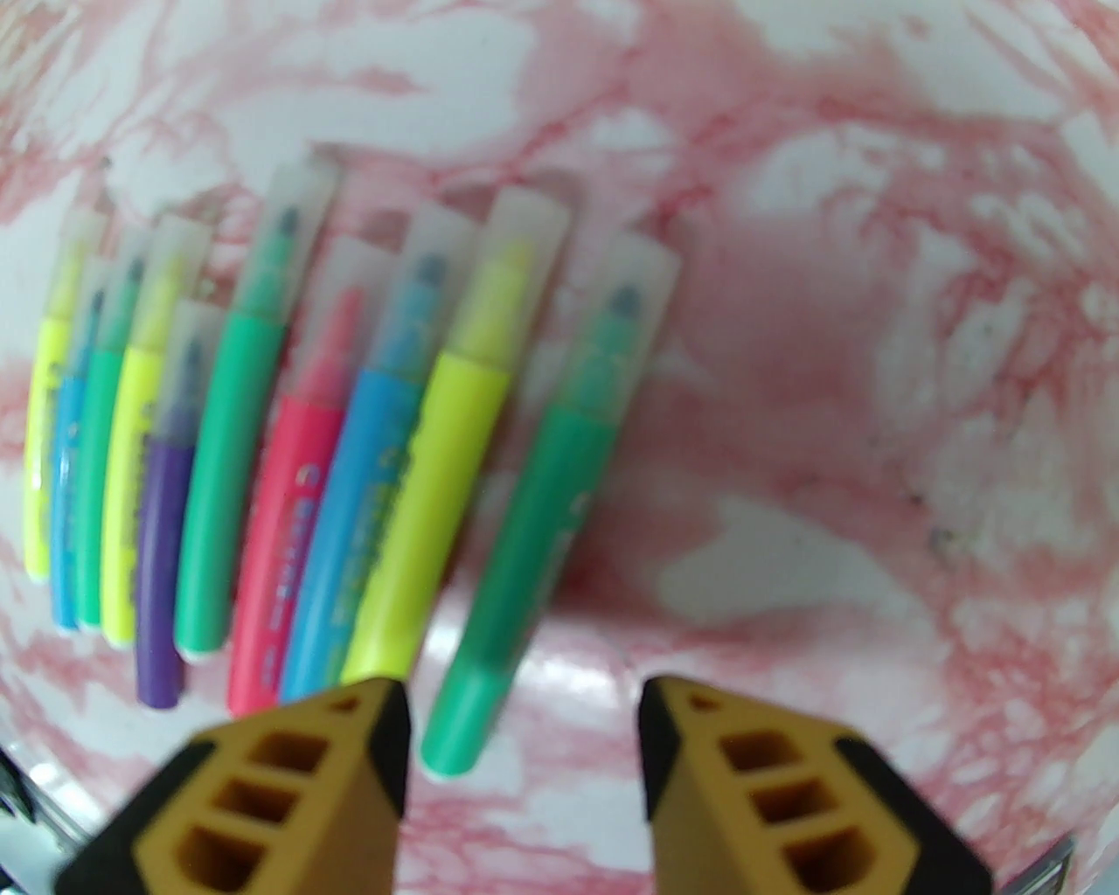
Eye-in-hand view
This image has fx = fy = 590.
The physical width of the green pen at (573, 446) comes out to 0.6 in.
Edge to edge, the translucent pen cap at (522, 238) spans 0.6 in.
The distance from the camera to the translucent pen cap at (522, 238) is 4.6 in.
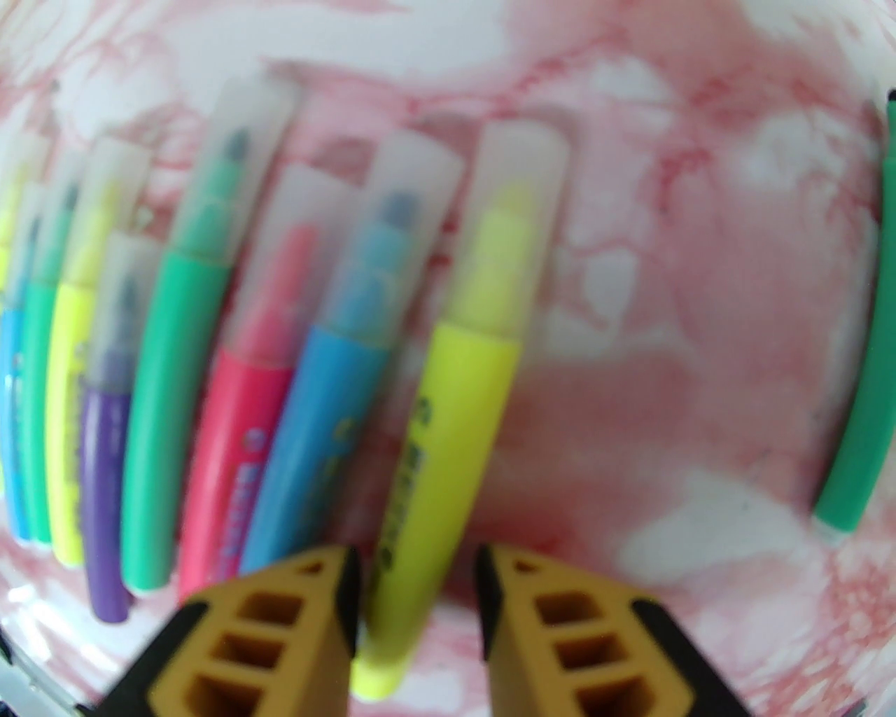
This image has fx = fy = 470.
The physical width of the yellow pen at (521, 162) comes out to 0.6 in.
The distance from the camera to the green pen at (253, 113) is 3.4 in.
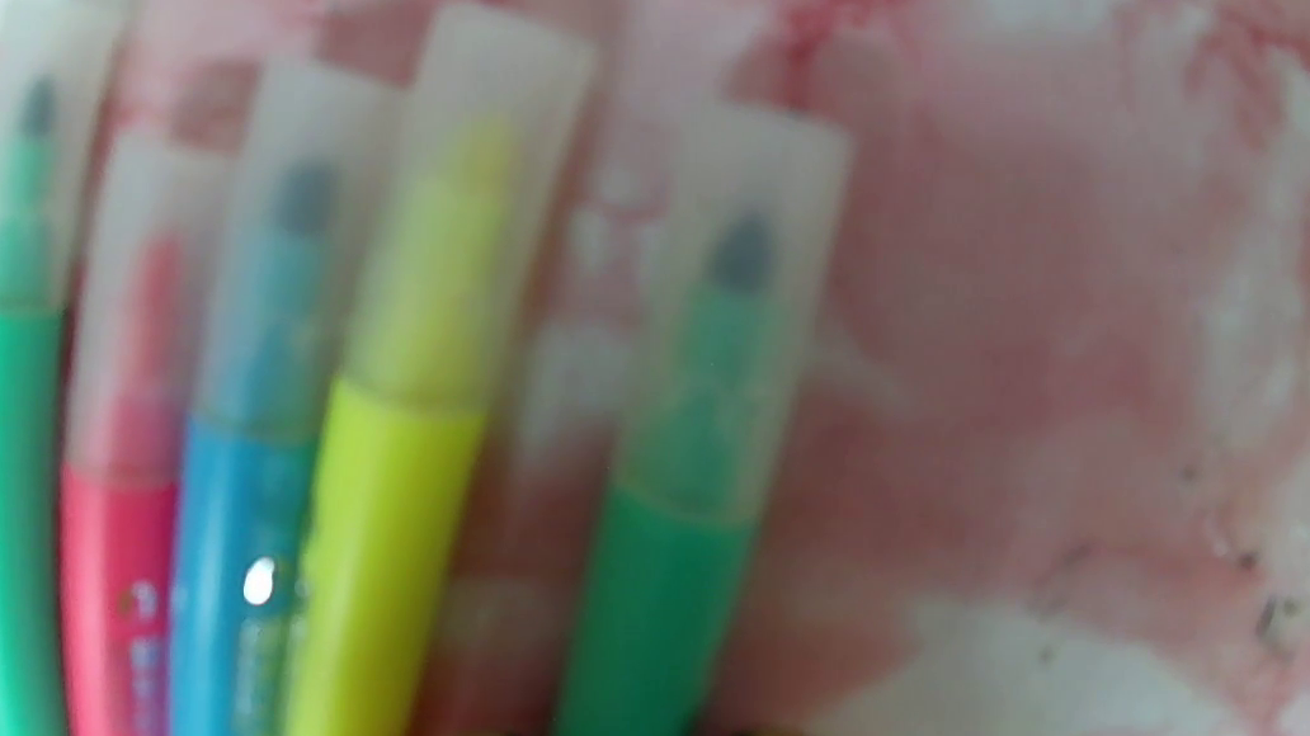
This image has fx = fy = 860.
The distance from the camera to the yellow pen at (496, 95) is 3.1 in.
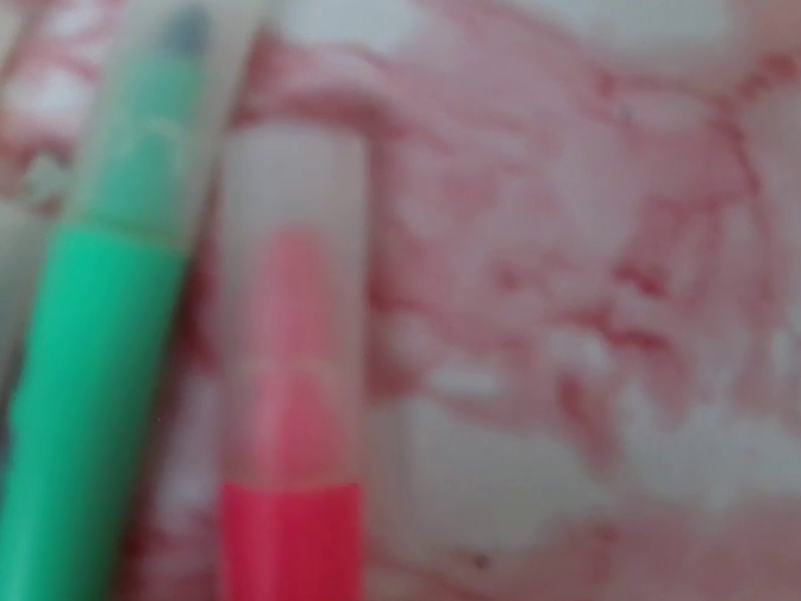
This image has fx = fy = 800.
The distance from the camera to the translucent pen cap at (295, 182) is 3.2 in.
